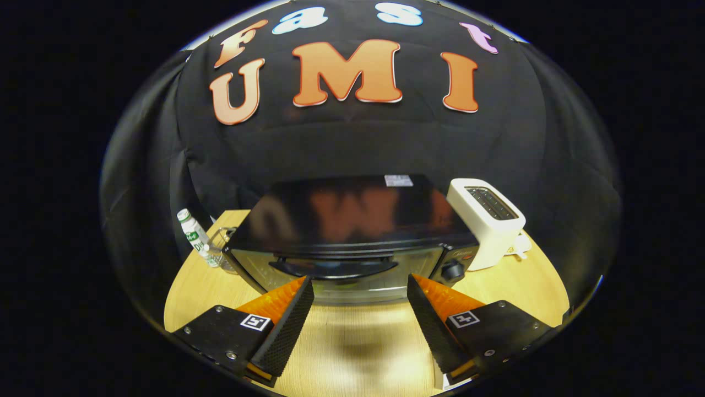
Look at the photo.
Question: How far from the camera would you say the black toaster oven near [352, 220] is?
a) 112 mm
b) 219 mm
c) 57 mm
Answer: b

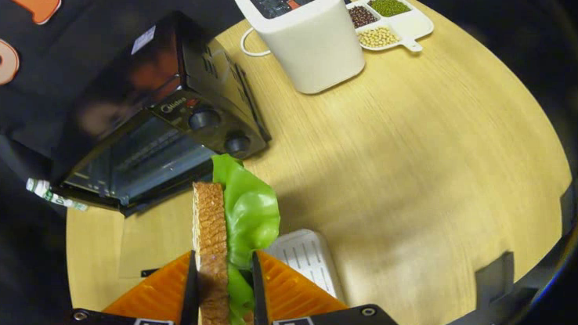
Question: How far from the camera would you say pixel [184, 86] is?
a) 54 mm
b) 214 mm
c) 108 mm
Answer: b

